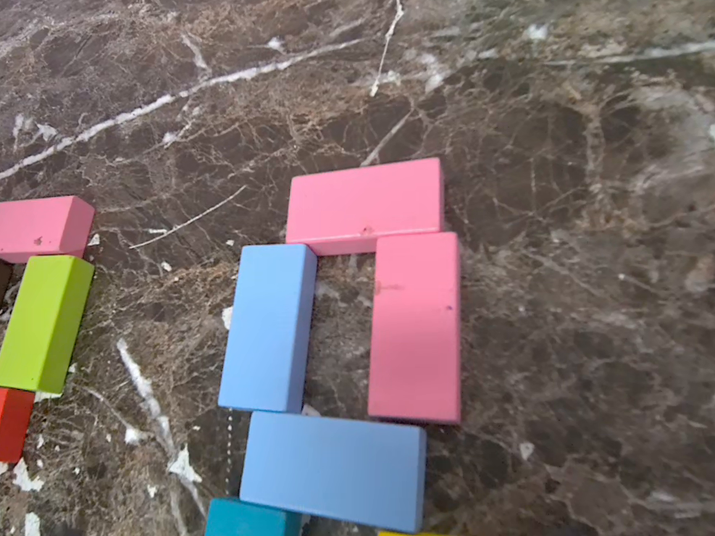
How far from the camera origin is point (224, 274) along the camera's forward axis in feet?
0.702

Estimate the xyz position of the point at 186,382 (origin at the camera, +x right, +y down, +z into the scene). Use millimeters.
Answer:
(-73, 46, 200)

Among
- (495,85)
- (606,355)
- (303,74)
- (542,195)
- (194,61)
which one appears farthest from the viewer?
(194,61)

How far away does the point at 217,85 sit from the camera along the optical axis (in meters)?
0.255

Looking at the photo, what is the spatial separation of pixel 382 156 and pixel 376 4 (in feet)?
0.266

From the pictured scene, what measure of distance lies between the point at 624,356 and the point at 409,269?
72 mm

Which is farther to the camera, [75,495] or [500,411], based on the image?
[75,495]

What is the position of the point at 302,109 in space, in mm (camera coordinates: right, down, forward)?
(-27, -70, 233)

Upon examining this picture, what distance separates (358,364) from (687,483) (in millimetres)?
104

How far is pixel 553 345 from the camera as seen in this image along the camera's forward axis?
0.168 metres

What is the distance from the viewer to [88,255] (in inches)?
9.48

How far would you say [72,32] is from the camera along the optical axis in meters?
0.311

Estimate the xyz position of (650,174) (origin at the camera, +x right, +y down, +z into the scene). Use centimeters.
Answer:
(10.0, -3.0, 17.9)

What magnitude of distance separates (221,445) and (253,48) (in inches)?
7.37

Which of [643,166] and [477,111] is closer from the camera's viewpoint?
[643,166]

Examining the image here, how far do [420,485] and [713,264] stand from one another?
0.113 metres

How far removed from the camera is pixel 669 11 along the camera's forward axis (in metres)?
0.198

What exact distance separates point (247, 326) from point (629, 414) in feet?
0.428

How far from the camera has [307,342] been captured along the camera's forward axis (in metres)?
0.187

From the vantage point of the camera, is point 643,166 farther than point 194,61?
No

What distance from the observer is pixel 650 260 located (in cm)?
16.9

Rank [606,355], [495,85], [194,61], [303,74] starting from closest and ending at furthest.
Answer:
1. [606,355]
2. [495,85]
3. [303,74]
4. [194,61]

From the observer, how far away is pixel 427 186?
18.3 centimetres
